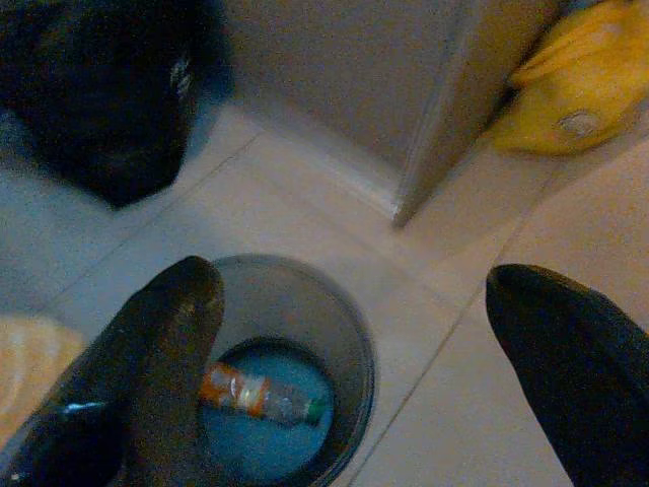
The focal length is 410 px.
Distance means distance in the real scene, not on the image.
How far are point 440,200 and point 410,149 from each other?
166mm

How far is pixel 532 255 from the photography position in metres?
0.760

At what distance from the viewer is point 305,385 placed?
60.1cm

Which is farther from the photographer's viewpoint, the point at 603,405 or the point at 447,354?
the point at 447,354

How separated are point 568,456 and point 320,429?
56.5cm

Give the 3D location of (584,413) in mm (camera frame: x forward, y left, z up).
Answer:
(69, -44, -29)

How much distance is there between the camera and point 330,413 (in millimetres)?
590

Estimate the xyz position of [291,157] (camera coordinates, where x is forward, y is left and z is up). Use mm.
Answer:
(874, 71, 172)

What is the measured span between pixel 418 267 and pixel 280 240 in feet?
0.850

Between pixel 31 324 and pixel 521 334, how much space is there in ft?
1.210

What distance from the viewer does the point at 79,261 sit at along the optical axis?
0.760 m

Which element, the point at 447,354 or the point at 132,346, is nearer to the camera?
the point at 132,346

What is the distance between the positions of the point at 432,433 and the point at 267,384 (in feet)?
0.835

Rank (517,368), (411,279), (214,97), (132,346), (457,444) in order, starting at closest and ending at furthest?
(132,346), (517,368), (457,444), (411,279), (214,97)

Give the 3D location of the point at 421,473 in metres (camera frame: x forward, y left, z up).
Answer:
(0.575, -0.136, -0.329)

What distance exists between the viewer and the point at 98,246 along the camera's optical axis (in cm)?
77.7

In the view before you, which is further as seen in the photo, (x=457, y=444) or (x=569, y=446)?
(x=457, y=444)

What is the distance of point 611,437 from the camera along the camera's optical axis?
0.212 feet

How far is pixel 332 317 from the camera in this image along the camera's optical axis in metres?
0.480

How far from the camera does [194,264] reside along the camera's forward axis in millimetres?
96

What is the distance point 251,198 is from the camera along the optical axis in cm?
82.6

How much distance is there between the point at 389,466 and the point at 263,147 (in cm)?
64.4

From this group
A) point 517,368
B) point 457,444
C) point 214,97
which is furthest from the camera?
point 214,97
